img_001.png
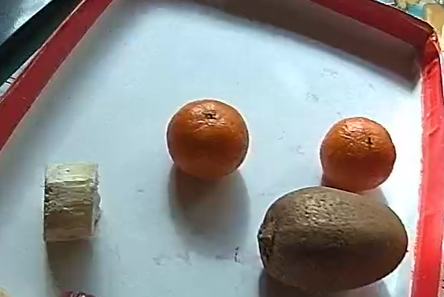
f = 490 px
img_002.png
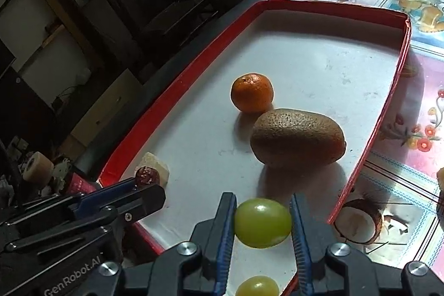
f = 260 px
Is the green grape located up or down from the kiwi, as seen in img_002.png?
down
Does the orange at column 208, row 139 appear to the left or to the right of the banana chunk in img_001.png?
right
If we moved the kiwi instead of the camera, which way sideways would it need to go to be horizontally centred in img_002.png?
left
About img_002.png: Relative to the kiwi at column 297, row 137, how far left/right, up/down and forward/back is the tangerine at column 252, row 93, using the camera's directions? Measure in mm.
29 mm to the left, 36 mm up, 55 mm forward
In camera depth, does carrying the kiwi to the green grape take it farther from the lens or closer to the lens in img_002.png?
closer
